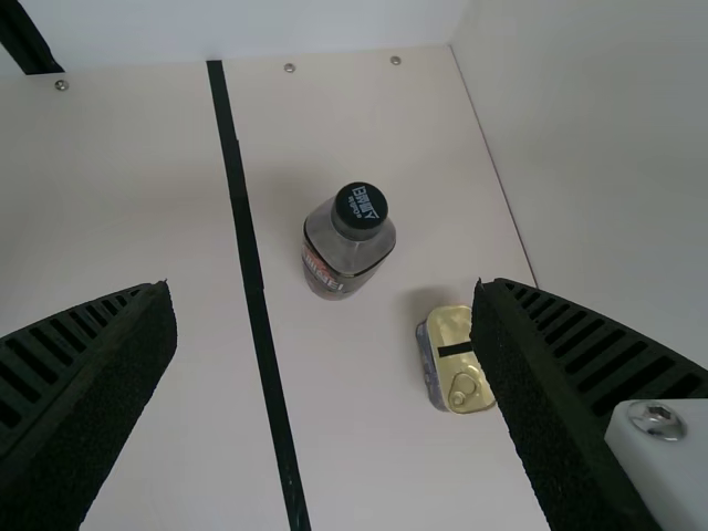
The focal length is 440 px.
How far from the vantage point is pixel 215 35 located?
491 millimetres

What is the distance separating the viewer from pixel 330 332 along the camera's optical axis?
442mm

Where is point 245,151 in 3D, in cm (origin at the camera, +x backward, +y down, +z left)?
(-49.1, -12.9, 12.4)

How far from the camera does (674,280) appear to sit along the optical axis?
13.66 inches

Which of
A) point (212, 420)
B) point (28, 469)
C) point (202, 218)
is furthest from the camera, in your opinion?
point (202, 218)

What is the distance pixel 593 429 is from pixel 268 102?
520 millimetres

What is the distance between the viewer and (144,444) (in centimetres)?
38.4

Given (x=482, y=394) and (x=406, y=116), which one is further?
(x=406, y=116)

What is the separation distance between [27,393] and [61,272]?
1.356ft

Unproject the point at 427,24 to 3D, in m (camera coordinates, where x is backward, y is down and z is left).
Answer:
(-0.551, -0.306, -0.093)

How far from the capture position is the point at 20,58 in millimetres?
459

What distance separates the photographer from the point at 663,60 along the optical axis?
1.062 ft

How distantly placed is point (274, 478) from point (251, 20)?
0.479 m

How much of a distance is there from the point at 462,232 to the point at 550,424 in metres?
0.446

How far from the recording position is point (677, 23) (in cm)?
31.0

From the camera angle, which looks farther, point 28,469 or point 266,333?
point 266,333

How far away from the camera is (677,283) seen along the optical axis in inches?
13.60

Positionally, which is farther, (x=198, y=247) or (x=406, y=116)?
(x=406, y=116)

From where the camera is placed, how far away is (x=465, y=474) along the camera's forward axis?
0.421 metres

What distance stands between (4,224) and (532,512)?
0.591 m

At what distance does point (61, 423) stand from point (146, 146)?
18.52 inches

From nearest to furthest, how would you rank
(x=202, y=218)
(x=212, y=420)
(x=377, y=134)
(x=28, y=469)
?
(x=28, y=469), (x=212, y=420), (x=202, y=218), (x=377, y=134)

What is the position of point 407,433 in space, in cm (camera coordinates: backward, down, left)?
(-42.4, 16.5, -5.2)
